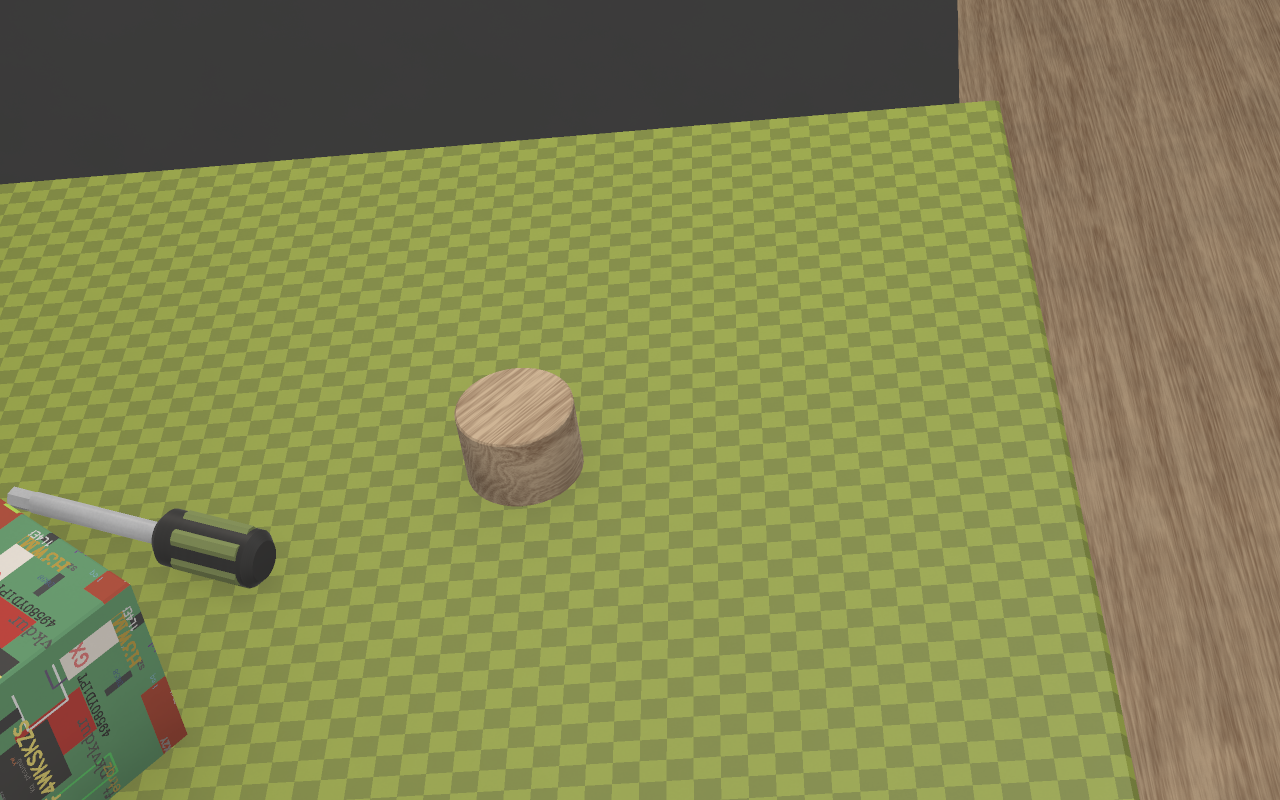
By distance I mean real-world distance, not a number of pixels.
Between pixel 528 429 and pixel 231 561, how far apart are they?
0.108 m

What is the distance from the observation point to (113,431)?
79.0cm

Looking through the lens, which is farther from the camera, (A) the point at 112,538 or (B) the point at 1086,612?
(A) the point at 112,538

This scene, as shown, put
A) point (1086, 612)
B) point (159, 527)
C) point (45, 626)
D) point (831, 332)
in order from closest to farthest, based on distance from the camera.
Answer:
point (45, 626), point (1086, 612), point (159, 527), point (831, 332)

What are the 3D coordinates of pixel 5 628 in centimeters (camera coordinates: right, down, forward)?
(-18.4, 6.6, 61.8)

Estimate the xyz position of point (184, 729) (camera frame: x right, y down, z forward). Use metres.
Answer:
(-0.143, 0.103, 0.669)

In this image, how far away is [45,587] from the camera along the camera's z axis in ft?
2.065

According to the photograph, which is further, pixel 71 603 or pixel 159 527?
pixel 159 527

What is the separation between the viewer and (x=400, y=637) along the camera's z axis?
69.4cm

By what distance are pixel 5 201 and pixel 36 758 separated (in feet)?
1.186

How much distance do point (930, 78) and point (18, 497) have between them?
0.668 m

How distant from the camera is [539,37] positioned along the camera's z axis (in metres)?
1.231

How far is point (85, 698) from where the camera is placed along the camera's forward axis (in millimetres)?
631

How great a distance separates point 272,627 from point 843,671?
0.189 meters

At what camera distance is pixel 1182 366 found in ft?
6.576

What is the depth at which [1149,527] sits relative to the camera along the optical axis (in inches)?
72.86

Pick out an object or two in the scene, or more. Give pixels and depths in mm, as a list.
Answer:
- screwdriver (172, 537): 714 mm

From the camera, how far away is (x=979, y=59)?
2.442m
